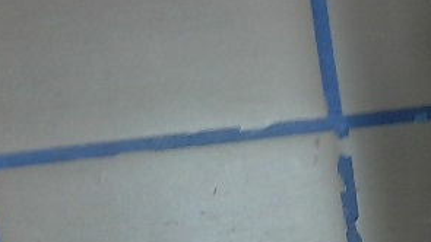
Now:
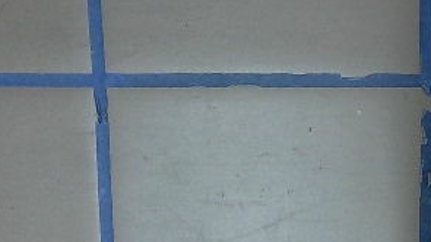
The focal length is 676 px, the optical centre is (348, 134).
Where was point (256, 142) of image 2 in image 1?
[158, 211]
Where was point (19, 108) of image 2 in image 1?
out of view
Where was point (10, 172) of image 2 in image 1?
out of view
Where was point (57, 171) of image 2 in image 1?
out of view
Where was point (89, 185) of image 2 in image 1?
out of view
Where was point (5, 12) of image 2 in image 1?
out of view
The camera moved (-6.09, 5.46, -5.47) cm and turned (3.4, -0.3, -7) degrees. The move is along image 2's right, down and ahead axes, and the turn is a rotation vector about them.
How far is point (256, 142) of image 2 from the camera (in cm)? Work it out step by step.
In image 1: (158, 211)
Lens distortion: small
Without the rotation = (158, 211) rotated by (-3.4, 0.3, 7) degrees = (150, 228)
Disparity in x = 150 - 256 = -106 px
Pixels from centre = 150 - 348 = -198 px
Depth = (focal length · move right - pixels from centre · move ahead) / disparity = (676 · (-6.09) - (-198) · (-5.47)) / (-106) = (-4116.84 - 1083.06) / (-106) = -5199.9 / (-106) = 49.1 cm
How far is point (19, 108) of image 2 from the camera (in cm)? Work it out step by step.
In image 1: out of view, so can't triangulate
Depth by eye ≈ 49.1 cm
